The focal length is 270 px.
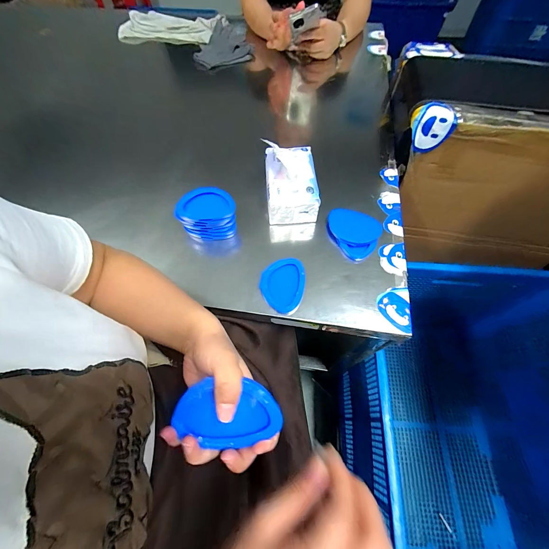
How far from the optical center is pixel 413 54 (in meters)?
0.62

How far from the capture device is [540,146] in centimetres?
50.1

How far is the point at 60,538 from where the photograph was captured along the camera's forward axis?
150 mm

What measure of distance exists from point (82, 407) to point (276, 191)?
0.39 metres

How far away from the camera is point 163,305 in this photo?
12.21 inches

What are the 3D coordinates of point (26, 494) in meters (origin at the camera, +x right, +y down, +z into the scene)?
(-0.138, 0.122, 0.148)

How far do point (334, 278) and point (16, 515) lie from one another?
41.5 centimetres

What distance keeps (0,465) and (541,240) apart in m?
1.00

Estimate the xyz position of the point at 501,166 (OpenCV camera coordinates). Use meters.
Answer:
(0.468, -0.223, 0.549)

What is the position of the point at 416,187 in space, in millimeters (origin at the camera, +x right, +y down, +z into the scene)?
(336, -207, 631)

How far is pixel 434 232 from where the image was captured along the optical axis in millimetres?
728

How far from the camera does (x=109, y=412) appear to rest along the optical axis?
0.20 metres

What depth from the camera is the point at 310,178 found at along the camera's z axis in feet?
1.55

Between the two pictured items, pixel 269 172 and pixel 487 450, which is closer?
pixel 269 172

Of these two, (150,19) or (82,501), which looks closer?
(82,501)

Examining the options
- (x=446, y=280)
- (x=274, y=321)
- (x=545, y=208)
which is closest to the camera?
(x=274, y=321)

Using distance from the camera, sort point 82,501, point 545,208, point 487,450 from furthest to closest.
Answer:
1. point 487,450
2. point 545,208
3. point 82,501

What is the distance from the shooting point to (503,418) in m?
0.90

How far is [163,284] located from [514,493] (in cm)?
118.5

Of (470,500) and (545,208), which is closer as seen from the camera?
(545,208)

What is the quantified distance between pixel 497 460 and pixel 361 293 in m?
0.93

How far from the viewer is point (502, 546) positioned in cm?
76.9

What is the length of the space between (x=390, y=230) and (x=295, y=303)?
0.24m
